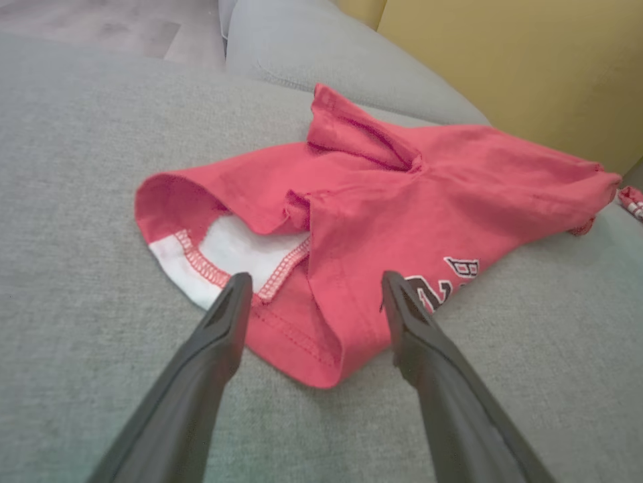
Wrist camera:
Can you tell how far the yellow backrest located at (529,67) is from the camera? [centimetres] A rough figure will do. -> 73 cm.
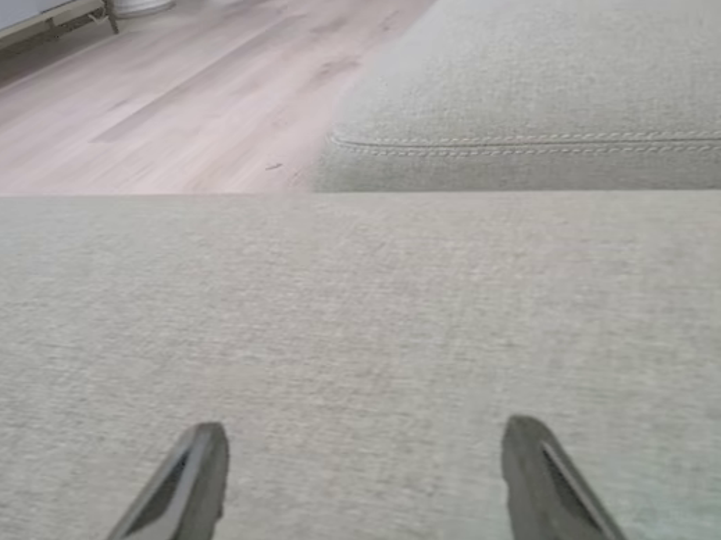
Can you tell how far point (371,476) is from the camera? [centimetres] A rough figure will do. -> 13 cm.
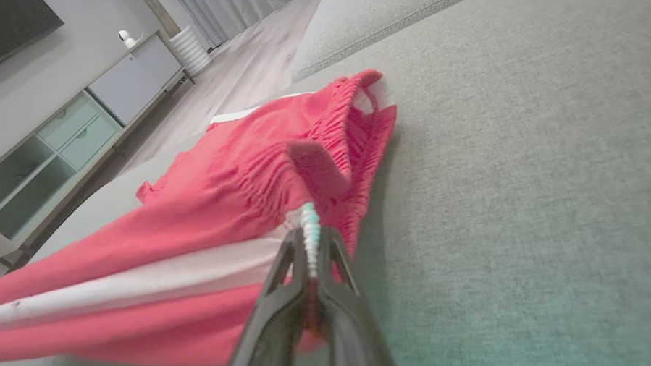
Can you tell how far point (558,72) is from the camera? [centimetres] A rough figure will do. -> 20 cm.
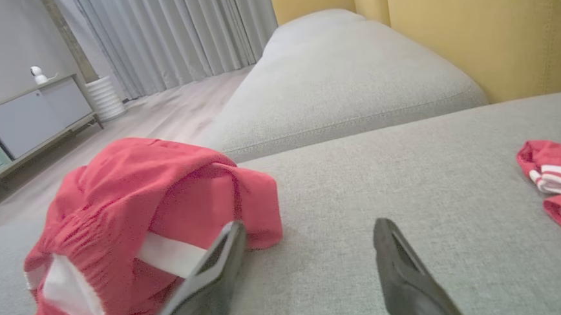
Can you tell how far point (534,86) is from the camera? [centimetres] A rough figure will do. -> 47 cm.
